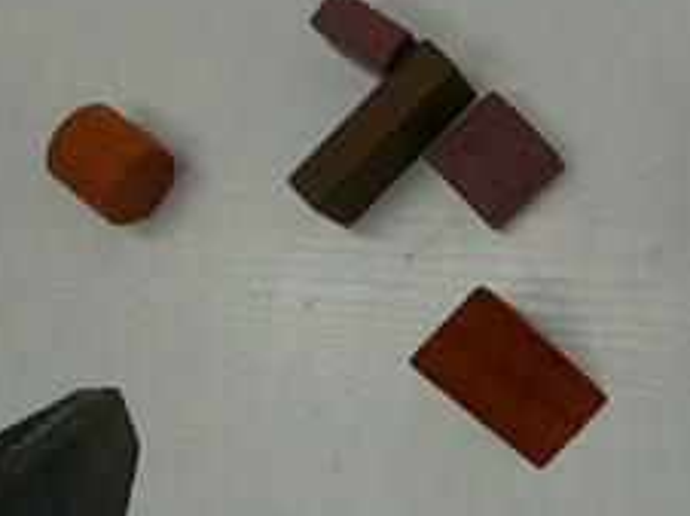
Query: If you cut the picture in two and binned the half with the reddish wedge, which half, right or left, did you bin?
Result: right
Query: Reading the image line by line, starting at the top like a page of text, which of the reddish wedge or the orange-red cylinder seen at x=108, y=163 comes later?
Result: the reddish wedge
Query: Where should a robot be, left or right of the reddish wedge, to push it away from the side edge of the picture it's nearest?
Result: right
Query: If this photo were rotated 180 degrees, would the dark bar end up to the right or left of the orange-red cylinder seen at x=108, y=163?
Result: left
Query: Which way, right or left, should the view swing so the shot moves off the dark bar and onto the orange-red cylinder seen at x=108, y=163?
Result: left
Query: To crop the reddish wedge out of the photo while keeping the dark bar, which edge should you trim from: bottom or top?
Result: bottom
